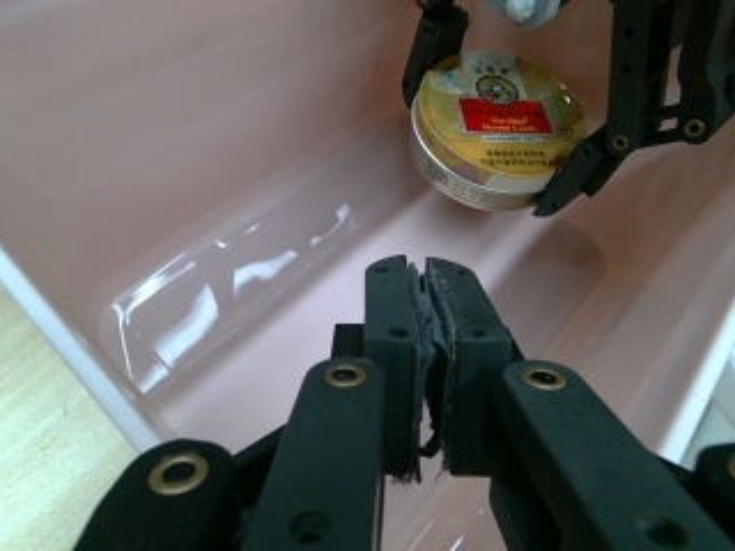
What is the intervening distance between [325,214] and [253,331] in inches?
2.71

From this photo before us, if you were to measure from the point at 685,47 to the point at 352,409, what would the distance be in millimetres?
146

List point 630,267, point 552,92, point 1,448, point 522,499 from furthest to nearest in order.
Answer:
1. point 630,267
2. point 552,92
3. point 1,448
4. point 522,499

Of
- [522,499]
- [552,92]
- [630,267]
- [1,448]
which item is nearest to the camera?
[522,499]

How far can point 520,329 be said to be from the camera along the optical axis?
0.737 feet

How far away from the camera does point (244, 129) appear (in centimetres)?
21.2

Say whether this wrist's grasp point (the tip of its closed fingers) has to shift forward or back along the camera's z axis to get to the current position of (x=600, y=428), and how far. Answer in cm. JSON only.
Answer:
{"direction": "back", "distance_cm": 5.3}

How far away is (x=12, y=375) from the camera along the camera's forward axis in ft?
0.60

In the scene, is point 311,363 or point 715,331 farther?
point 311,363

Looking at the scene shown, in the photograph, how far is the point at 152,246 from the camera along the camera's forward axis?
0.21 meters

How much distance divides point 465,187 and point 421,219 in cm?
6.2

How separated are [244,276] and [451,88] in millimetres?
117

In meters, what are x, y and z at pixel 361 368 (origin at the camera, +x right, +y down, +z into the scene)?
(-0.001, 0.014, 0.074)

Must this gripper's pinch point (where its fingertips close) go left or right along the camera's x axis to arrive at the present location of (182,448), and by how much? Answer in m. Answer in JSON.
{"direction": "left", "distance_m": 0.034}

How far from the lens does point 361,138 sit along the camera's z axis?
0.892 feet

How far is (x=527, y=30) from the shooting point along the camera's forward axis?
0.21m

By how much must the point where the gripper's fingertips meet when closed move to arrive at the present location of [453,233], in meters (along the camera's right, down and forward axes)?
(0.032, -0.029, 0.135)

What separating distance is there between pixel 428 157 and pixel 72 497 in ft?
0.57

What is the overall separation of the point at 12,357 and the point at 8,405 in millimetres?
19

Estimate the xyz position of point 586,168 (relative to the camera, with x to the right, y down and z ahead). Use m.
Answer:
(0.076, -0.037, 0.171)

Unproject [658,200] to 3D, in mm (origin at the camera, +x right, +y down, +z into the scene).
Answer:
(128, -33, 216)

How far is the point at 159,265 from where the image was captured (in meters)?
0.22

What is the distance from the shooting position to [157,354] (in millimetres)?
196

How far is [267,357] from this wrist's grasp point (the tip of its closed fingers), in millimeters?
106

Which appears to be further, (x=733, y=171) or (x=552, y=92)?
(x=552, y=92)

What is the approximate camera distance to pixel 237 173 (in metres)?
0.23

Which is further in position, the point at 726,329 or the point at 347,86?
the point at 347,86
